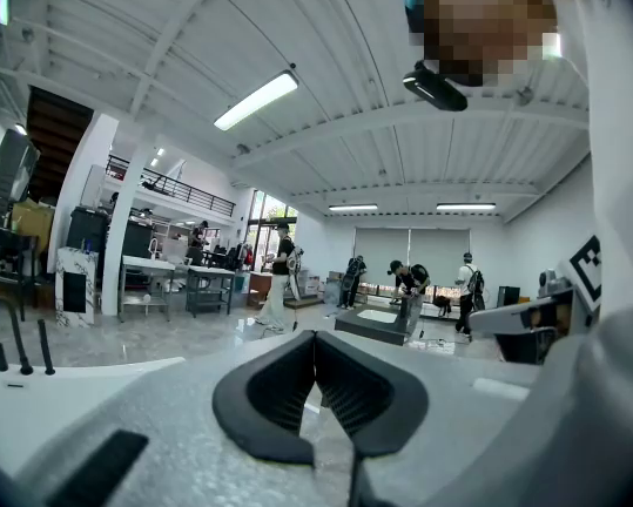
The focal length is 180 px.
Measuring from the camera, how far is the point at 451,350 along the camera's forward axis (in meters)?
2.296

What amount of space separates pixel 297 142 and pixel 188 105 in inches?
64.48

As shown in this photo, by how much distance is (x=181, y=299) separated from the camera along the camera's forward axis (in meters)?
2.617

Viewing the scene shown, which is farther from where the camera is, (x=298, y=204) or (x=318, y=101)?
(x=298, y=204)

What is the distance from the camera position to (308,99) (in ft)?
5.279

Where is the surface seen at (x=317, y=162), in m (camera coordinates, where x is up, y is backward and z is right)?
(1.657, -2.979, 0.026)

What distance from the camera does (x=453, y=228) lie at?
4336 millimetres

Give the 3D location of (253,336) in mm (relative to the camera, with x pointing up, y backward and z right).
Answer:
(-1187, -2320, -892)

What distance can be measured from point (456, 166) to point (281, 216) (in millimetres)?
4785

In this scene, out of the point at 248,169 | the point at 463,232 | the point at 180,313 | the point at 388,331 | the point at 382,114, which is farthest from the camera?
the point at 463,232

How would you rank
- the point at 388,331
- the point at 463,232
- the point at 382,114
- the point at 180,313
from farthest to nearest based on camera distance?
the point at 463,232, the point at 180,313, the point at 382,114, the point at 388,331

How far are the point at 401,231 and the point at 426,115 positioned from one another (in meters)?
4.013

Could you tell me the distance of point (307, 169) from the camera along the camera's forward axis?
10.713 feet

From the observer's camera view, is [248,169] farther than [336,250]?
No

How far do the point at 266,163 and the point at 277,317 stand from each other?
9.414ft

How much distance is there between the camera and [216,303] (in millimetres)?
2899

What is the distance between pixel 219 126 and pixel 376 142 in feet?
6.978

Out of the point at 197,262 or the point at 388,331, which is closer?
the point at 388,331

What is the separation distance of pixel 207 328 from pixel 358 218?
487.0cm

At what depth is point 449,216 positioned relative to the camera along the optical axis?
4.404 m

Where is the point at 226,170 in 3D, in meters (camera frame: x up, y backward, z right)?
(1.596, -2.989, -1.755)

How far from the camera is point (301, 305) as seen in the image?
4.574 meters

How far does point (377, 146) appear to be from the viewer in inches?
89.98
